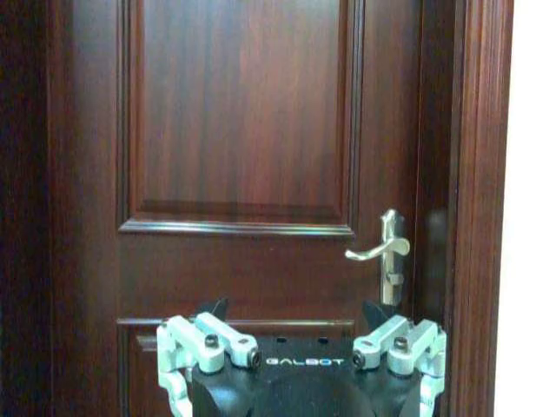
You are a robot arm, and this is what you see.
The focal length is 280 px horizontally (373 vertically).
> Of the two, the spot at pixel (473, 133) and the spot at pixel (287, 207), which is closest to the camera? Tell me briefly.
It's the spot at pixel (473, 133).
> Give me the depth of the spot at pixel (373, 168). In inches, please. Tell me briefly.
20.9 inches or so.
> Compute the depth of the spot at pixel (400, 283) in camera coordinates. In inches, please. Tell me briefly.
20.5 inches.
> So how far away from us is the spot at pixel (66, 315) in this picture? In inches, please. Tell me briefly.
Approximately 19.9 inches.
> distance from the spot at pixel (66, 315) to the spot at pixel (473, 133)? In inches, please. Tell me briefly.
Around 28.3 inches, point to point.
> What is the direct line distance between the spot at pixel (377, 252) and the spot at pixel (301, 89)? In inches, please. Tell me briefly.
Roughly 10.1 inches.
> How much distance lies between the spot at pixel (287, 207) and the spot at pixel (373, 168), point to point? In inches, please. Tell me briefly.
Approximately 6.6 inches.
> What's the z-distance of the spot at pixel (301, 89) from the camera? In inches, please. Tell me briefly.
Approximately 20.5 inches.
